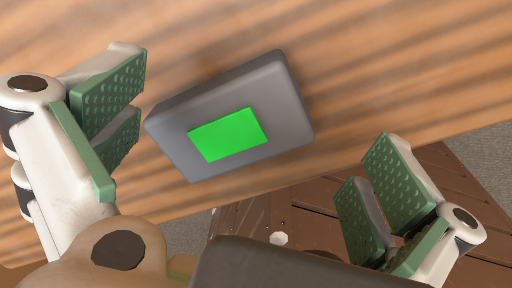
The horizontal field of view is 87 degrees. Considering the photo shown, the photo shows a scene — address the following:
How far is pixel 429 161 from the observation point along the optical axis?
61.0cm

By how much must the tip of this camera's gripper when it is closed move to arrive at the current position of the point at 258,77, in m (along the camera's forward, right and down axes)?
(0.013, 0.002, -0.032)

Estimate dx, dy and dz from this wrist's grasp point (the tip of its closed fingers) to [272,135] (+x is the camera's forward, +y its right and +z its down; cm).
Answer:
(3.4, 1.1, -0.1)

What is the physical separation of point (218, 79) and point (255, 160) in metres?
0.06

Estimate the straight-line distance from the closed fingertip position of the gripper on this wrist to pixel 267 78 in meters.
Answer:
0.04

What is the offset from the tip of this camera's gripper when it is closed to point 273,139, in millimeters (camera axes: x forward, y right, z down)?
(36, 11, 1)

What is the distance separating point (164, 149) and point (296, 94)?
0.310 ft

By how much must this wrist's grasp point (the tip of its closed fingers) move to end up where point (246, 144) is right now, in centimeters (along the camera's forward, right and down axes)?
(3.5, -0.6, 0.5)

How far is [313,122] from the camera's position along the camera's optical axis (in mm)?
197

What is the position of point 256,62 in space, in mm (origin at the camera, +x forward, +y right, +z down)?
(159, 0, -48)

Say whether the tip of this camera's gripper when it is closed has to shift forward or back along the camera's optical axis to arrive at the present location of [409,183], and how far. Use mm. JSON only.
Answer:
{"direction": "back", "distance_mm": 32}

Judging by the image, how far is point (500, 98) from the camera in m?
0.18

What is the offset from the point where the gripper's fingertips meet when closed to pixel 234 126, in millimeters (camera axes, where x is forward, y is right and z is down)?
(28, -13, -6)

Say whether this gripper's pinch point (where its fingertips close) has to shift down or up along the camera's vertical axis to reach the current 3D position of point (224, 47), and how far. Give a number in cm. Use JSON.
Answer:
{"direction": "up", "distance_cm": 5.6}

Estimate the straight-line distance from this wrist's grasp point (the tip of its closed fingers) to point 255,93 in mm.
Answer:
30

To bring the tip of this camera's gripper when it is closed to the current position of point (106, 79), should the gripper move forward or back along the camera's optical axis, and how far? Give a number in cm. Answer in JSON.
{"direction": "back", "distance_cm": 4.8}

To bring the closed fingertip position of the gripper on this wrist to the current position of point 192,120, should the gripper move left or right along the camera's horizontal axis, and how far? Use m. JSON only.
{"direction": "left", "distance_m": 0.039}

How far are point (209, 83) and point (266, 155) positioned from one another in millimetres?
59

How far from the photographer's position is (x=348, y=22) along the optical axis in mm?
157

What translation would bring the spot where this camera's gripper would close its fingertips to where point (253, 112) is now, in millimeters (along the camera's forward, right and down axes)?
(24, -1, -14)
